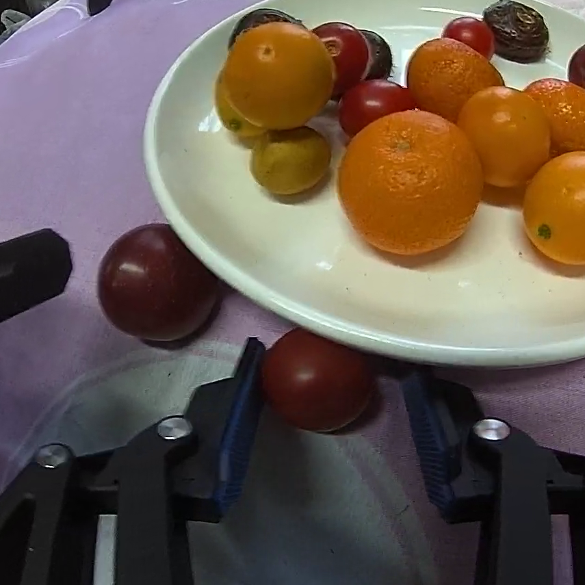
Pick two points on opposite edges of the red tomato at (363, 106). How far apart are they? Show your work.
True size: about 2.9 cm
Edges: (338, 118), (405, 88)
Size in pixels = sqrt((405 - 338)^2 + (118 - 88)^2) = 73 px
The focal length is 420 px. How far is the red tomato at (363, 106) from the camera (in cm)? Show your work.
Depth = focal length * true size / size in pixels = 420 * 2.9 / 73 = 16.7 cm
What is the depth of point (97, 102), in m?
0.236
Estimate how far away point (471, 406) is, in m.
0.088
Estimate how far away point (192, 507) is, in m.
0.064
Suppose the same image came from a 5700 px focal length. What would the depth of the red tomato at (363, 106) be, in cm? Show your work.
Depth = focal length * true size / size in pixels = 5700 * 2.9 / 73 = 226.4 cm
